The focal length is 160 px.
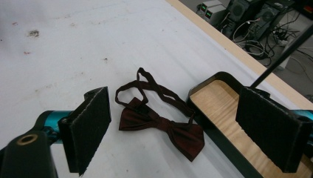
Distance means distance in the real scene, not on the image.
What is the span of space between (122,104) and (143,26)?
0.218 metres

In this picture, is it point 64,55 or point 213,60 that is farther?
point 213,60

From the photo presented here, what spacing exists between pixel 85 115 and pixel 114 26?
0.331 meters

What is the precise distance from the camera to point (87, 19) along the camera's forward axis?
36.2 centimetres

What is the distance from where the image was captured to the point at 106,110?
92 millimetres

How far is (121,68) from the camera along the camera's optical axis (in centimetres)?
29.0

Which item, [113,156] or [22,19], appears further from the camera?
[22,19]

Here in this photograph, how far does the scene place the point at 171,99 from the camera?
245mm

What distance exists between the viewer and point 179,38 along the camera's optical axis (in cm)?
36.5

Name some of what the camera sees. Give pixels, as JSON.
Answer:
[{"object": "bow tie", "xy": [162, 128]}]

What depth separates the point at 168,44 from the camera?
34.7 centimetres

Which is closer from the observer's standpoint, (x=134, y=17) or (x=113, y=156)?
(x=113, y=156)

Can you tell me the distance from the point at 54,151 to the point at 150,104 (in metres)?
0.140

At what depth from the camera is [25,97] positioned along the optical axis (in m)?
0.234

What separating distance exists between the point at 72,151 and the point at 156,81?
0.749 feet

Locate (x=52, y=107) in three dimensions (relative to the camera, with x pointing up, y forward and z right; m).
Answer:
(-0.027, 0.231, -0.150)

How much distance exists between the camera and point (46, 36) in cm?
31.3

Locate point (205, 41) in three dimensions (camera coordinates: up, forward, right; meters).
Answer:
(0.109, 0.371, 0.113)
